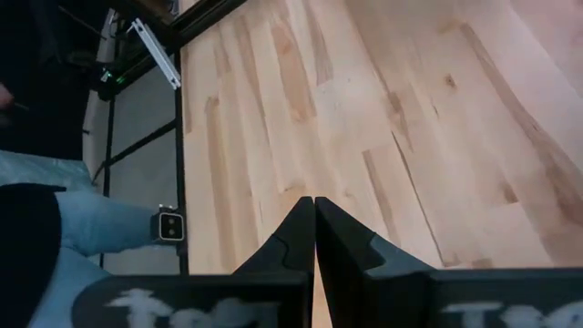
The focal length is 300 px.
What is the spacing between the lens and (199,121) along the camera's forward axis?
571mm

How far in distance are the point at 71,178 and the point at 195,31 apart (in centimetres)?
204.8

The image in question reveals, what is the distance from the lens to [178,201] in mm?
530

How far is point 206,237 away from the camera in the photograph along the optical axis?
47.7 centimetres

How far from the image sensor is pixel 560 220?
0.27m

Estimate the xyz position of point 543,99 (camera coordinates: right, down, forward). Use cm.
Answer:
(26.3, -6.5, 30.3)

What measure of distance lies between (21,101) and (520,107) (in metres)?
3.01

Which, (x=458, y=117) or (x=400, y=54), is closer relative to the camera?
(x=458, y=117)

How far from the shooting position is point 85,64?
2.269 feet

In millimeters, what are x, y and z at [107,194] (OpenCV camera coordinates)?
(-1346, 233, 2169)

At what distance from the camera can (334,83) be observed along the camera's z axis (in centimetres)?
44.0

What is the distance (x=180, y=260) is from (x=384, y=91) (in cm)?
41.3

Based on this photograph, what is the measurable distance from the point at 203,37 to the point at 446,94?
0.52 metres

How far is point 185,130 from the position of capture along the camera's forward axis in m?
0.58

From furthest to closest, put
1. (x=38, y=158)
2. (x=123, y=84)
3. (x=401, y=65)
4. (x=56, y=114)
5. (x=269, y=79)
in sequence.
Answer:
(x=56, y=114) → (x=38, y=158) → (x=123, y=84) → (x=269, y=79) → (x=401, y=65)

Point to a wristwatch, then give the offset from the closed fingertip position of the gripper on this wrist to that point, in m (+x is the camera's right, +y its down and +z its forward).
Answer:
(168, 223), offset (-0.205, 0.079, 0.368)

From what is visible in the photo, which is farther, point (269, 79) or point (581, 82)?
point (269, 79)

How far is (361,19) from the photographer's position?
0.45 meters
